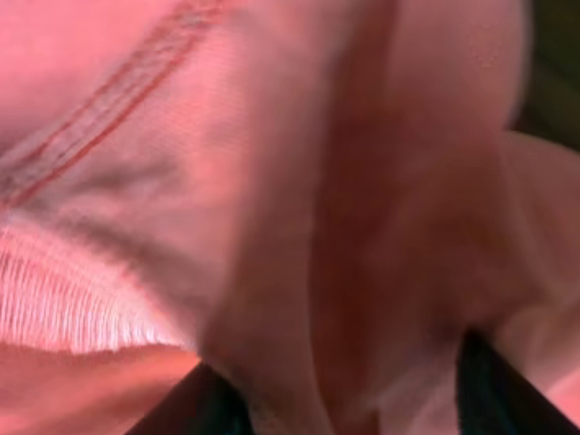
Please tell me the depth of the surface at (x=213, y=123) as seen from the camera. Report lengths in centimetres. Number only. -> 12.2
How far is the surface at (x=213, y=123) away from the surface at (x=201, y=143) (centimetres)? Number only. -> 0.5
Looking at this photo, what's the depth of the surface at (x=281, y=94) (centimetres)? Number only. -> 12.3
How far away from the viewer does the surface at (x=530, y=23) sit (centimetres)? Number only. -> 13.7
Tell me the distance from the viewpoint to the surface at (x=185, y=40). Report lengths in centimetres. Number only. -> 12.4
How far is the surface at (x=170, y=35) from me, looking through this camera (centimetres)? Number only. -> 12.5
